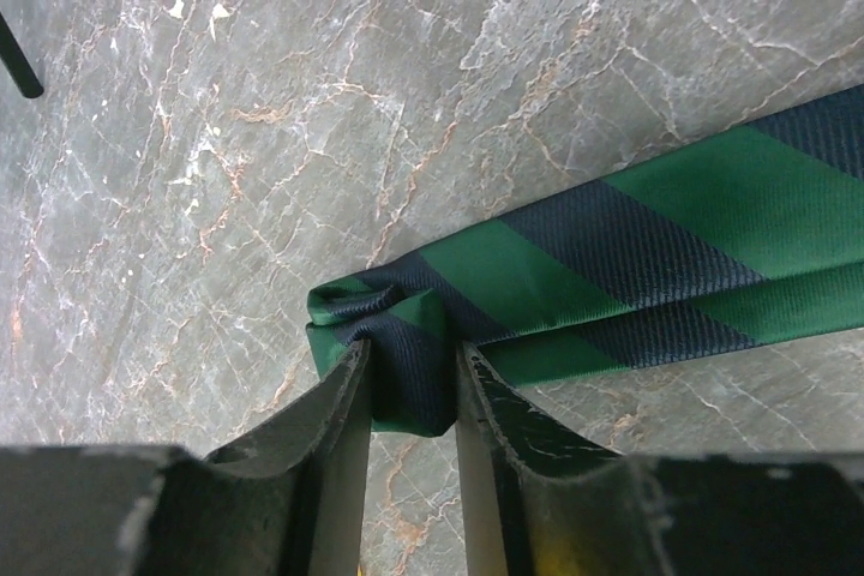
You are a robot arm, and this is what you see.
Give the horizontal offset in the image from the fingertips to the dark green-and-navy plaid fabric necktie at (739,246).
Roughly 68 mm to the right for the dark green-and-navy plaid fabric necktie.

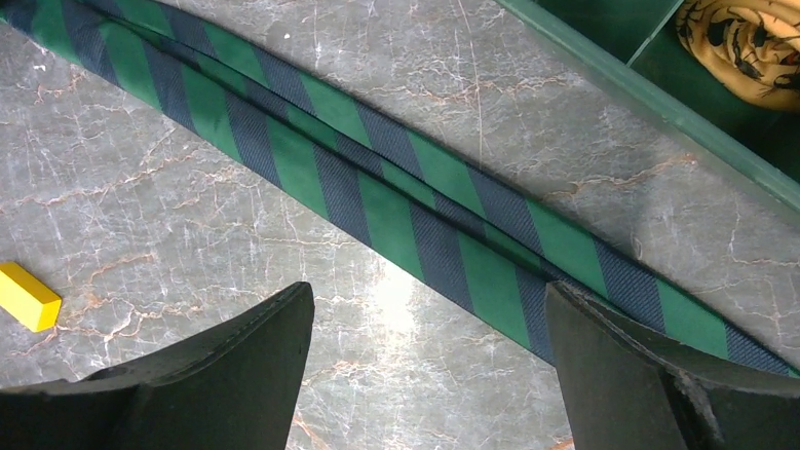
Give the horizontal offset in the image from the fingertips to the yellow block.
Roughly 275 mm to the left for the yellow block.

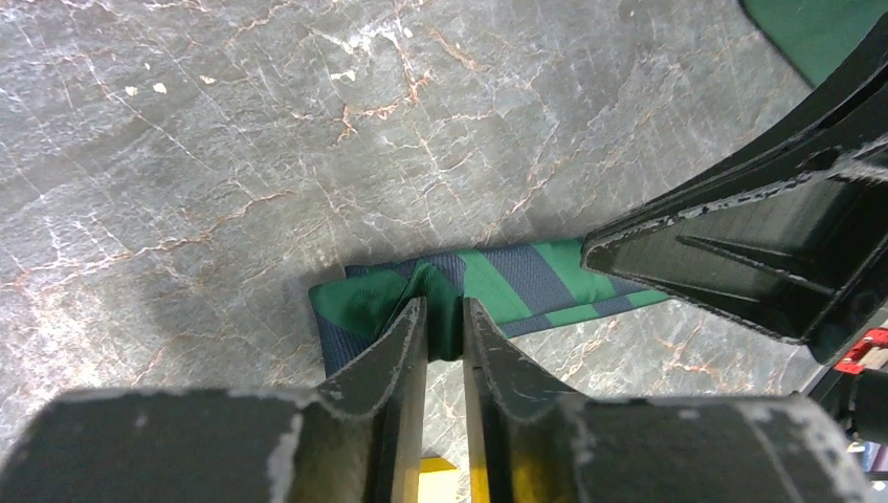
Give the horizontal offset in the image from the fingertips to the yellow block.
Roughly 3 mm to the left for the yellow block.

